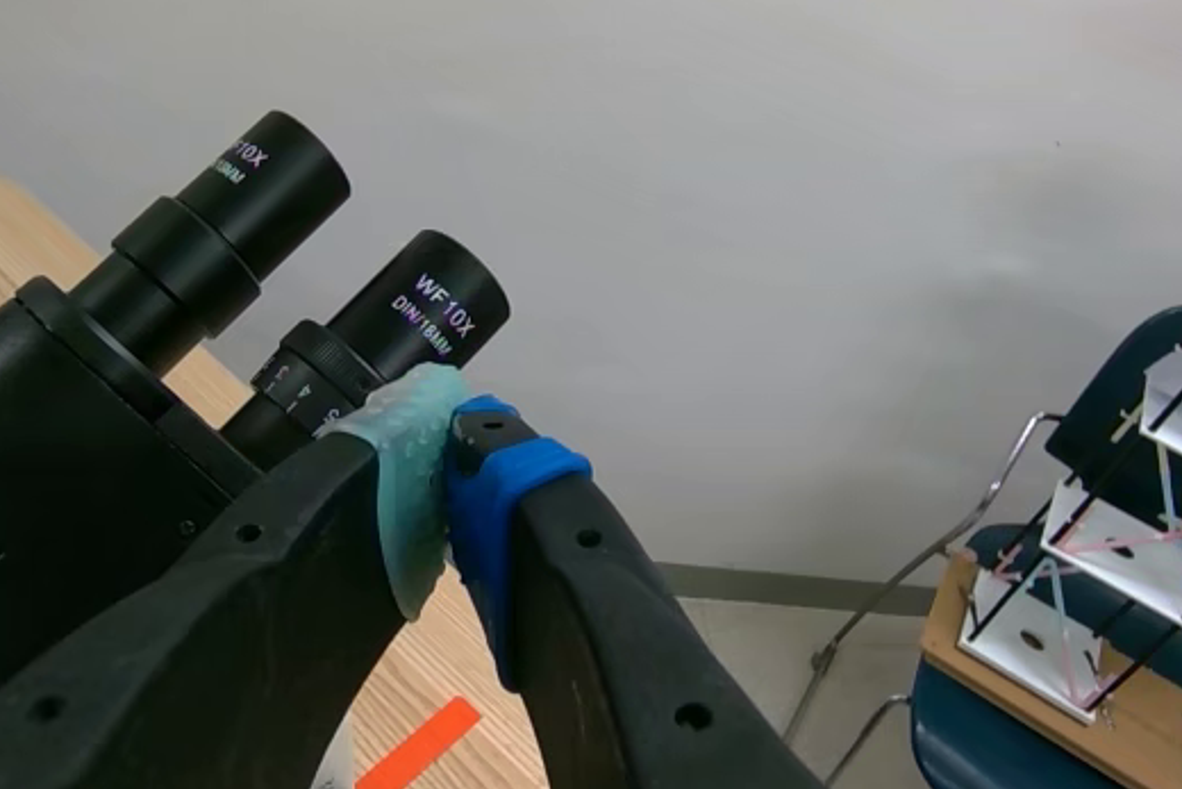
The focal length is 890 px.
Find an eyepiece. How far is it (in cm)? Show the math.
Pixel: (185, 269)
Edge pixels: (175, 198), (258, 282)
Size in pixels = sqrt((258 - 175)**2 + (282 - 198)**2) = 118 px
Real size ~ 2.6 cm
Depth = focal length * real size / size in pixels = 890 * 2.6 / 118 = 19.6 cm
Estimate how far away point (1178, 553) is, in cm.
95.3
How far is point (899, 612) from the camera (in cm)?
162.7
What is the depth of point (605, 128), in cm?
99.4
